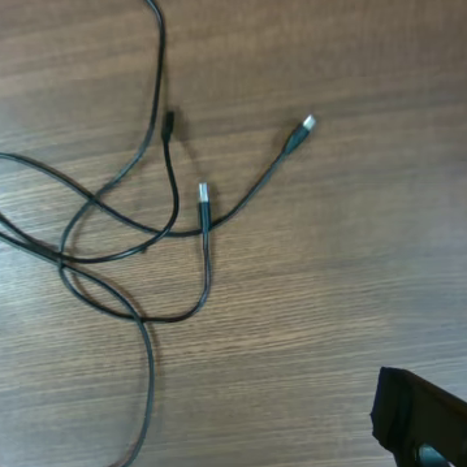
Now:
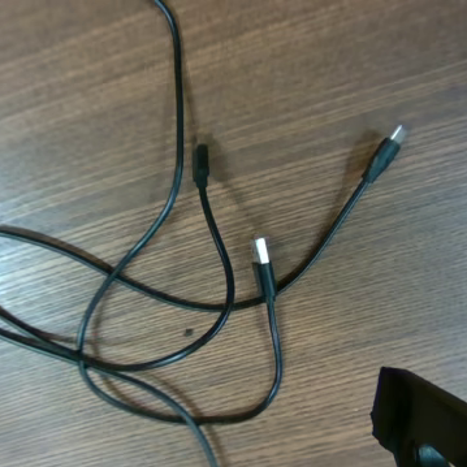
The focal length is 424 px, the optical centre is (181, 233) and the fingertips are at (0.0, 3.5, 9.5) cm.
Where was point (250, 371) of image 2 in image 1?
[185, 285]
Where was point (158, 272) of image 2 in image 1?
[126, 202]
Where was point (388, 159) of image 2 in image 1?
[300, 139]
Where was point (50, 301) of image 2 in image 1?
[42, 215]
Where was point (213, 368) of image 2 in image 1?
[158, 280]
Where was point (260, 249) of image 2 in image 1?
[202, 191]
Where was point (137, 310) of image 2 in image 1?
[107, 230]
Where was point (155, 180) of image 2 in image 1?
[133, 134]
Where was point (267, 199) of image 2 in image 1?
[213, 158]
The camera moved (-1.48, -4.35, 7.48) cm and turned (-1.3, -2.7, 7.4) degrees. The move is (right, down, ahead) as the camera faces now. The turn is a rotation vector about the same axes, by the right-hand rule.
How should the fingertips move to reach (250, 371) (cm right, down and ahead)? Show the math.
Match in image 1: (185, 285)
Lens distortion: small
Without the rotation = (185, 285) rotated by (1.3, 2.7, -7.4) degrees = (211, 273)
Parallax in y = 273 − 371 = -98 px
Pixels from centre = 273 − 233 = 40 px
Depth = (focal length × move down − pixels from centre × move ahead) / parallax = (424 × (-4.35) − 40 × 7.48) / (-98) = (-1844.4 − 299.2) / (-98) = -2143.6 / (-98) = 21.9 cm
Right of the camera = (x − centre x) × depth / focal length = (250 − 181) × 21.9 / 424 = 3.6 cm
Down from the camera = (y − centre y) × depth / focal length = (371 − 233) × 21.9 / 424 = 7.1 cm
Offset = (right, down, depth) − fingertips = (3.6, 7.1, 21.9) − (0.0, 3.5, 9.5) = (3.6, 3.6, 12.4) cm
Between the fingers? no
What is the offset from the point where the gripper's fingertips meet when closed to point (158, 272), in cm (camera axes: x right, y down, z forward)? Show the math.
Match in image 1: (126, 202)
Lens distortion: small
Without the rotation = (126, 202) rotated by (1.3, 2.7, -7.4) degrees = (142, 199)
Parallax in y = 199 − 272 = -73 px
Pixels from centre = 199 − 233 = -34 px
Depth = (focal length × move down − pixels from centre × move ahead) / parallax = (424 × (-4.35) − (-34) × 7.48) / (-73) = (-1844.4 − (-254.32)) / (-73) = -1590.08 / (-73) = 21.8 cm
Right of the camera = (x − centre x) × depth / focal length = (158 − 181) × 21.8 / 424 = -1.2 cm
Down from the camera = (y − centre y) × depth / focal length = (272 − 233) × 21.8 / 424 = 2.0 cm
Offset = (right, down, depth) − fingertips = (-1.2, 2.0, 21.8) − (0.0, 3.5, 9.5) = (-1.2, -1.5, 12.3) cm
Between the fingers? no
